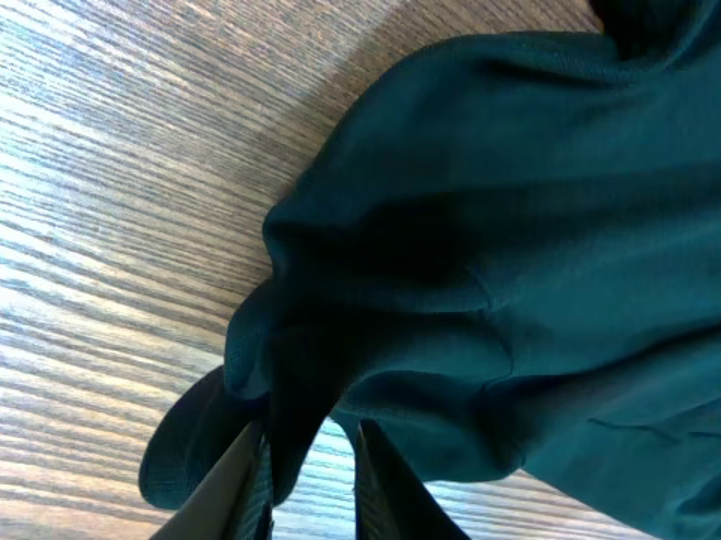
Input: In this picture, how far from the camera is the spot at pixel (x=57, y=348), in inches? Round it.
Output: 5 in
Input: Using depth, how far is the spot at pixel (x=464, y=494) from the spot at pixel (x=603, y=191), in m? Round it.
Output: 0.17 m
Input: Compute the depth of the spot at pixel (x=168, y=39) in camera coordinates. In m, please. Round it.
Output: 0.11 m
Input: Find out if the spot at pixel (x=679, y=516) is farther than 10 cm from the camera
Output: Yes
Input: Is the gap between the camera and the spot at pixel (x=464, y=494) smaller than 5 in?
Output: No
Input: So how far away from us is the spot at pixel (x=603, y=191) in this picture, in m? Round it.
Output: 0.16 m
